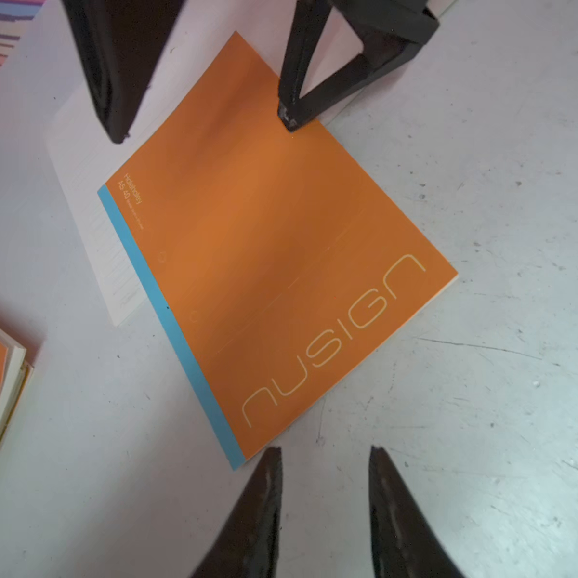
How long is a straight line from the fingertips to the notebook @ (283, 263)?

The gap is 4.5 inches.

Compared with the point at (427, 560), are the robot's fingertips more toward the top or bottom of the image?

The robot's fingertips are closer to the top edge than the point at (427, 560).

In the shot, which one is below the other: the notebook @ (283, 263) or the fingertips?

In the shot, the fingertips are below the notebook @ (283, 263).

